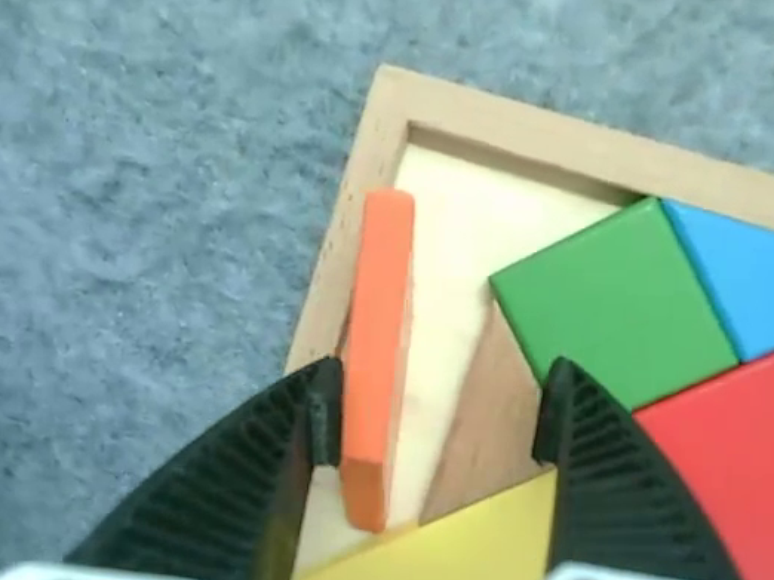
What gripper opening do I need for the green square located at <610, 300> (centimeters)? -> That'd be about 3.4 cm.
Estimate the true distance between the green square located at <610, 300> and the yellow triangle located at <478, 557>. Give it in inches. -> They're about 2.3 in apart.
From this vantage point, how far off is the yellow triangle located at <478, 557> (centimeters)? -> The yellow triangle located at <478, 557> sits about 13.4 cm away.
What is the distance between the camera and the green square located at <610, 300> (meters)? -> 0.127 m, roughly.
